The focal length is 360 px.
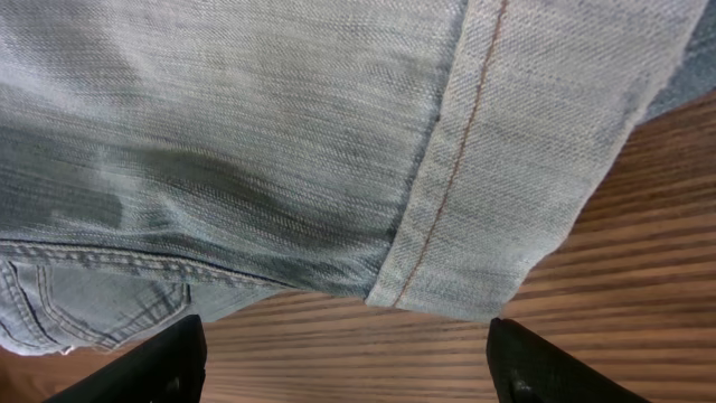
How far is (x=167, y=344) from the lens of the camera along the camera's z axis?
2.92 inches

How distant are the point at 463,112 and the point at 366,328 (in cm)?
10.6

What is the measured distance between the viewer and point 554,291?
108 millimetres

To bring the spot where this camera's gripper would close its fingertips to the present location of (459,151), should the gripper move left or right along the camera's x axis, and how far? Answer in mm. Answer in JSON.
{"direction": "right", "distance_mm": 25}

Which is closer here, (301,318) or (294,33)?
(294,33)

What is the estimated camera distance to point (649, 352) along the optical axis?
107 millimetres

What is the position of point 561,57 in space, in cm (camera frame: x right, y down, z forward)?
(4.1, -2.8, 7.1)

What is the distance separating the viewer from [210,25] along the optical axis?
90 mm

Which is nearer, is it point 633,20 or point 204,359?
point 633,20

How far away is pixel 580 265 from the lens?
100 mm

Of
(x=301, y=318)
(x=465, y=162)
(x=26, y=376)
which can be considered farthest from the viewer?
(x=26, y=376)

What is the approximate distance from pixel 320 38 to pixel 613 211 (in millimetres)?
82

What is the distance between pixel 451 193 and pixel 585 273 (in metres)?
0.047

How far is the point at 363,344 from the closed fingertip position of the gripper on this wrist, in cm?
7.4

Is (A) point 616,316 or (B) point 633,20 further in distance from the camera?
(A) point 616,316

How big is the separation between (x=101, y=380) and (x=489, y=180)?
0.288 feet

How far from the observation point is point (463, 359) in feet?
0.466

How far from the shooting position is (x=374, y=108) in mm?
87

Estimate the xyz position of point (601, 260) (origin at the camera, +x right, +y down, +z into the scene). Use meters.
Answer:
(0.067, 0.016, 0.097)

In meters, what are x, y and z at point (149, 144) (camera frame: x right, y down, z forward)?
(-0.064, -0.017, 0.112)

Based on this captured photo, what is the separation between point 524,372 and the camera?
77mm

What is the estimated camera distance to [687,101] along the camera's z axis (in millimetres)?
71

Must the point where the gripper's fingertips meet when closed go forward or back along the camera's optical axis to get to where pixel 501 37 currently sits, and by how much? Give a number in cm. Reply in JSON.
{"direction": "back", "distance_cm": 2.3}

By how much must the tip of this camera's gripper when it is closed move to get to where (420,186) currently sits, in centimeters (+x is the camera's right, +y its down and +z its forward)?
(1.7, -3.8, -0.3)

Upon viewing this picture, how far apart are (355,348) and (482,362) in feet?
0.185

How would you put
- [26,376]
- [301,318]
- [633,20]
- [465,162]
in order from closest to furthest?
1. [633,20]
2. [465,162]
3. [301,318]
4. [26,376]
